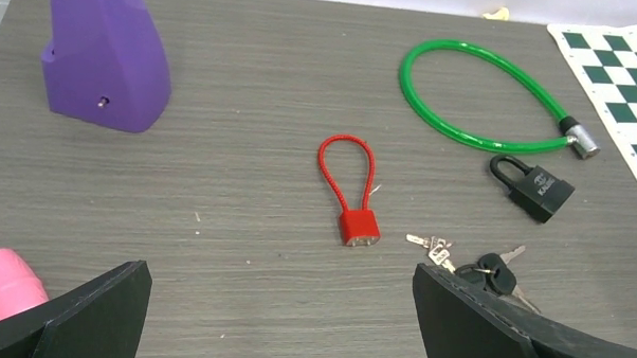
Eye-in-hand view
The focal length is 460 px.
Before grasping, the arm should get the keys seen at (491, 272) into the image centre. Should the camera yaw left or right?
Right.
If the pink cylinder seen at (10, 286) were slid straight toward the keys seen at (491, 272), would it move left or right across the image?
Right.
